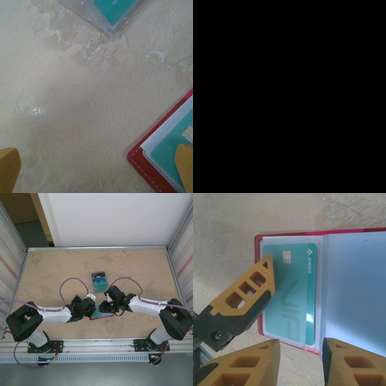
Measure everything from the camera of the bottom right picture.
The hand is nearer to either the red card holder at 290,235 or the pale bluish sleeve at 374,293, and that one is the pale bluish sleeve.
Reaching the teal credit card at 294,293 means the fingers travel 0.7 cm to the left, 0.7 cm up and 5.1 cm forward.
